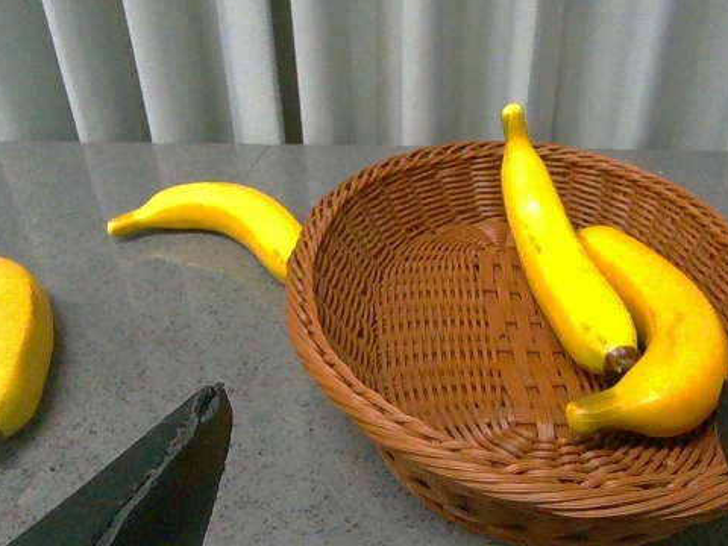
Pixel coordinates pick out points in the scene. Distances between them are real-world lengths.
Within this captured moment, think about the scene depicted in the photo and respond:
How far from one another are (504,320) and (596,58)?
417mm

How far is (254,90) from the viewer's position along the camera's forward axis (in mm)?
660

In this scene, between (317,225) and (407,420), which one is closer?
(407,420)

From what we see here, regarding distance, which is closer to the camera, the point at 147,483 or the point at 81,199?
the point at 147,483

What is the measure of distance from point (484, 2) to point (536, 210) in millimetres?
340

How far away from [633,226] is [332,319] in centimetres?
22.9

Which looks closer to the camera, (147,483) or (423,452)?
(147,483)

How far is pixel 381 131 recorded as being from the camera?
2.245 feet

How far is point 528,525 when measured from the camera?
0.728 feet

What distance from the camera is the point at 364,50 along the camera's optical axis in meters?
0.645

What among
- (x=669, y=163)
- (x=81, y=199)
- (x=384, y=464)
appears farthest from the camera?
(x=669, y=163)

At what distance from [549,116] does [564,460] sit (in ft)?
1.615

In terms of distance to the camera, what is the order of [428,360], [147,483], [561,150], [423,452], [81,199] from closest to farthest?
[147,483] → [423,452] → [428,360] → [561,150] → [81,199]

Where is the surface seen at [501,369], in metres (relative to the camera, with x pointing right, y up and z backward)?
(0.073, -0.051, -0.318)

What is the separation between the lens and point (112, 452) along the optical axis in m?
0.301

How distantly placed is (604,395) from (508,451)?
0.166 feet

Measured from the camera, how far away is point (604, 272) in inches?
13.50

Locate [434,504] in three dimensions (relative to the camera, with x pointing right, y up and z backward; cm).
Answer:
(3.0, -9.6, -25.0)

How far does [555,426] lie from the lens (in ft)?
0.930

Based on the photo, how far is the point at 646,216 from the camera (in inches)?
15.65

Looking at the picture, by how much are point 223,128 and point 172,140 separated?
59 mm

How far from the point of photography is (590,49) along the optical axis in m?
0.628

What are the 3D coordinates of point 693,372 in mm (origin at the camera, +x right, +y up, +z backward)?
(145, -44, -256)
